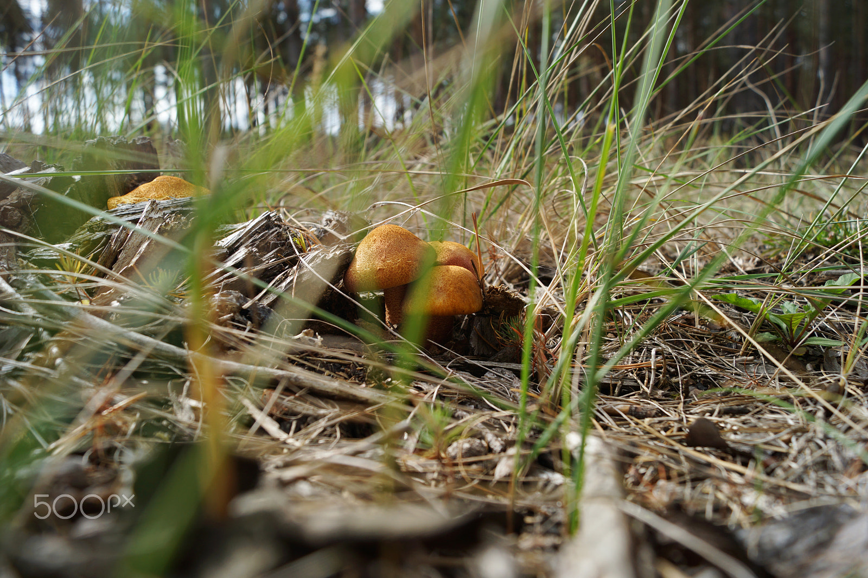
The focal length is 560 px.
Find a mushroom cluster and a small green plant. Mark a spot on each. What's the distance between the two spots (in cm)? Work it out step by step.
Mushroom cluster: at (412, 264), depth ≈ 24.9 cm
Small green plant: at (795, 313), depth ≈ 24.5 cm
Difference in the image plane ≈ 17.0 cm
Depth difference = 24.9 − 24.5 = 0.4 cm
Distance = √(difference in the image plane² + depth difference²) = √(17.0² + 0.4²) = 17.0 cm
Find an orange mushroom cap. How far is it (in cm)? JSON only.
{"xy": [158, 191], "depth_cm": 30.1}
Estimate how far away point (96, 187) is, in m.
0.32
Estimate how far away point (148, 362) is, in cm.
20.1
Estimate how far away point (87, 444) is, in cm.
16.5
